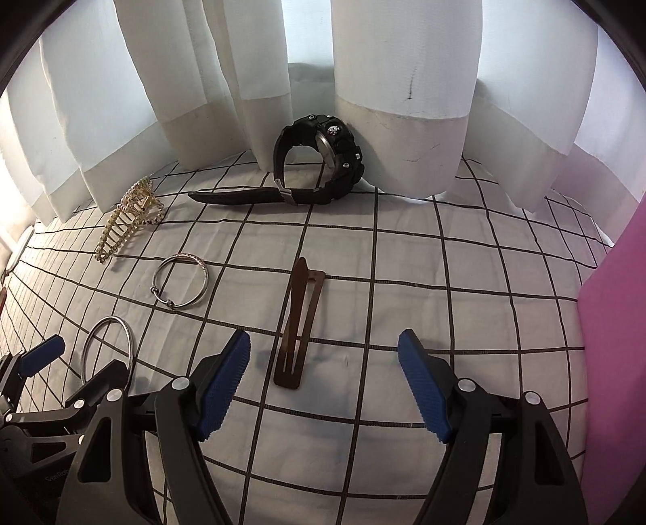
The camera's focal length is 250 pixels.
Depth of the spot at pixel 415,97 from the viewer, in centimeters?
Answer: Estimated at 10.7 cm.
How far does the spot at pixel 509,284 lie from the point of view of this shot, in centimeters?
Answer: 13.1 cm, roughly.
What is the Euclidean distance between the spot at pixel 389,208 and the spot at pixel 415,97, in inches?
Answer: I'd say 3.3 in.
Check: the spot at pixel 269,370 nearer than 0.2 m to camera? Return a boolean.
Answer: True
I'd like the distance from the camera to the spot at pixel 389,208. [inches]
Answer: The spot at pixel 389,208 sits about 6.7 in away.
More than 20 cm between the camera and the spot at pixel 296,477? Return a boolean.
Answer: False
